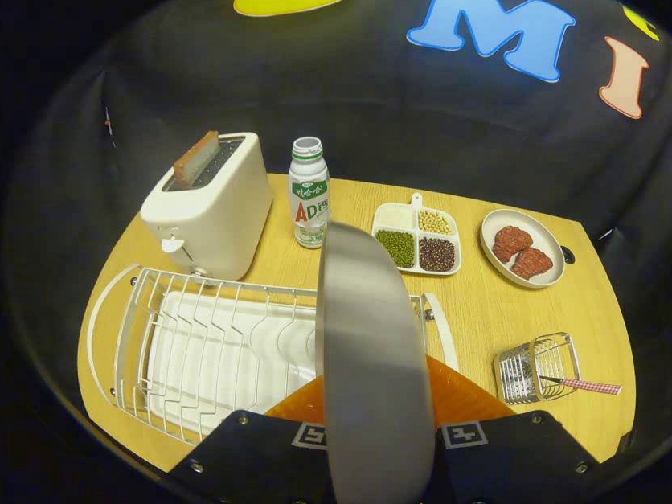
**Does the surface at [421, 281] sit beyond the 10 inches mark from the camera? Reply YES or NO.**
YES

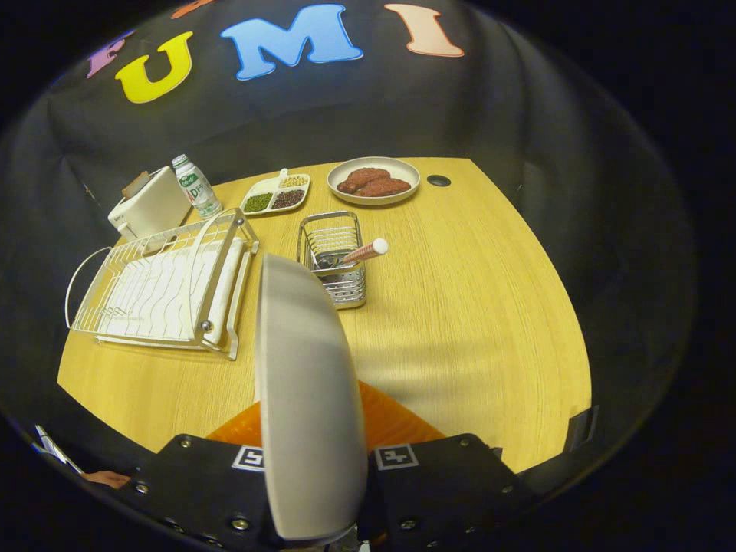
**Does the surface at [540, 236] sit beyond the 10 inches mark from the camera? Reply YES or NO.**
YES

